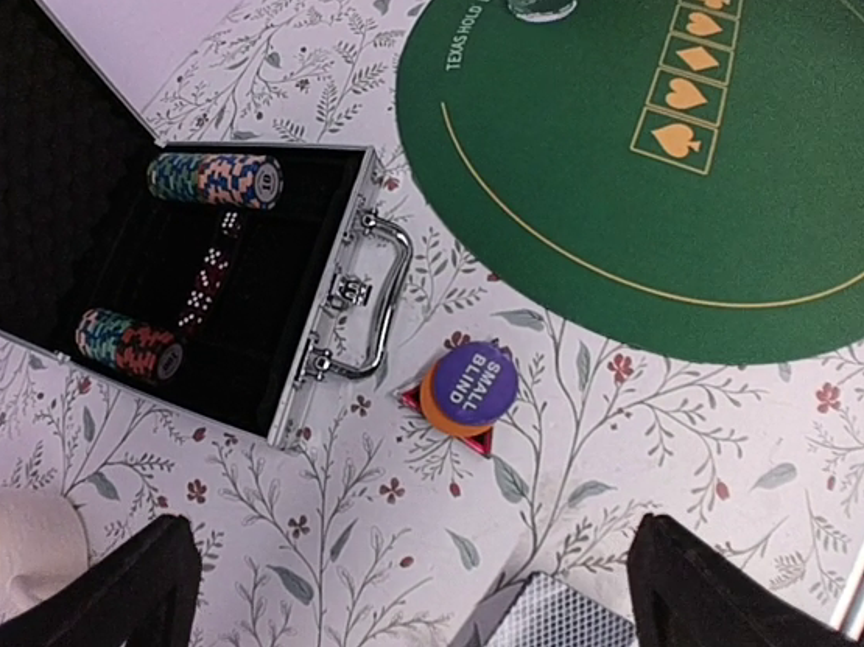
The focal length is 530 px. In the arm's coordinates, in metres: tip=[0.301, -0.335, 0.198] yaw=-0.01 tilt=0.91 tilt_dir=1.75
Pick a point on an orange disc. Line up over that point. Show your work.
Orange disc: pixel (427, 405)
Going straight down, the gripper lands at: (497, 528)
Gap right in the image: about -0.036 m
Gap up in the image: about 0.070 m
Image right, in the arm's axes = (cos(yaw), sin(yaw)) = (cos(-0.01), sin(-0.01)) = (1.000, -0.010)
Image up, in the arm's axes = (-sin(yaw), cos(yaw)) = (0.010, 1.000)
Move = gap right * image right + gap up * image up = -0.036 * (1.000, -0.010) + 0.070 * (0.010, 1.000) = (-0.035, 0.070) m
Target = tip + move = (0.301, -0.335) + (-0.035, 0.070) = (0.266, -0.265) m
Distance to move = sqrt((-0.035)^2 + 0.070^2) = 0.078 m
Lined up before the move (within 0.02 m)? 0.078 >= 0.02, so no
